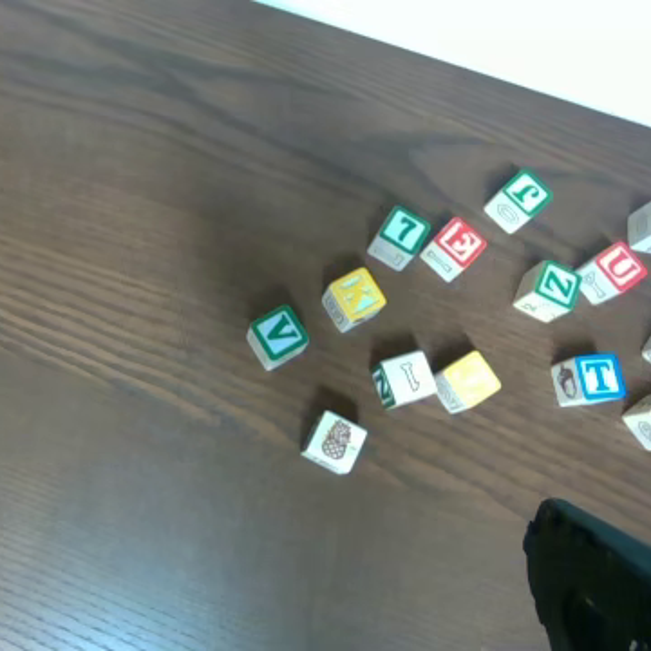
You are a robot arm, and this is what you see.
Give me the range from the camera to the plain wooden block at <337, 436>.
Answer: 37.3 centimeters
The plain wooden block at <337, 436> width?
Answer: 3.1 centimeters
